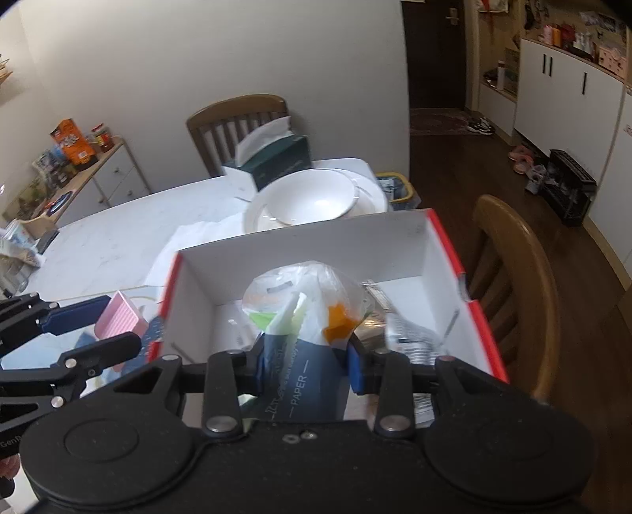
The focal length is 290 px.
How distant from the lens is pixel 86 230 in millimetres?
622

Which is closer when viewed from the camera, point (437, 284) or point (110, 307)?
point (110, 307)

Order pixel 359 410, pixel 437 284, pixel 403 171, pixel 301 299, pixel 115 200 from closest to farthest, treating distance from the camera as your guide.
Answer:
pixel 301 299, pixel 359 410, pixel 437 284, pixel 115 200, pixel 403 171

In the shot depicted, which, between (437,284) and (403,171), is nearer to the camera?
(437,284)

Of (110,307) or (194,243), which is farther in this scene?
(194,243)

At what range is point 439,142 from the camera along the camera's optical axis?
6.672ft

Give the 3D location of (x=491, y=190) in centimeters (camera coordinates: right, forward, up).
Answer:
(116.4, 157.5, 50.3)

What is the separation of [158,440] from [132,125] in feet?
4.698

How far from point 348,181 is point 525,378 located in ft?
1.041

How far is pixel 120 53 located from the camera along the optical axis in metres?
0.767

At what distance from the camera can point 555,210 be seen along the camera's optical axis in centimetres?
135.2

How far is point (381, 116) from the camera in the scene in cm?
109.6

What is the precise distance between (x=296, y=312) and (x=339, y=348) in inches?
0.90

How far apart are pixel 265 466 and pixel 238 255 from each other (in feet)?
0.921

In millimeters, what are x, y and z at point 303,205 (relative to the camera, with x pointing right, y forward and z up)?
(-9, 384, 85)

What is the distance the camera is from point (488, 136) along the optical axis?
2.038 metres

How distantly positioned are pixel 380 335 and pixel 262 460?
242 millimetres

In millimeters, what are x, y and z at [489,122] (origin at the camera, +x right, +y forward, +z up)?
(1616, 2043, 1320)

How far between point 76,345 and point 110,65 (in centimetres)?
116.7

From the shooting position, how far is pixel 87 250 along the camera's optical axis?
0.551m

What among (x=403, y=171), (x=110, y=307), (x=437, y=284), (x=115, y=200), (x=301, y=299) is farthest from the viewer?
(x=403, y=171)

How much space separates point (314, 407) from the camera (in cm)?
10.5

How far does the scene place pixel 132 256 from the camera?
494 millimetres
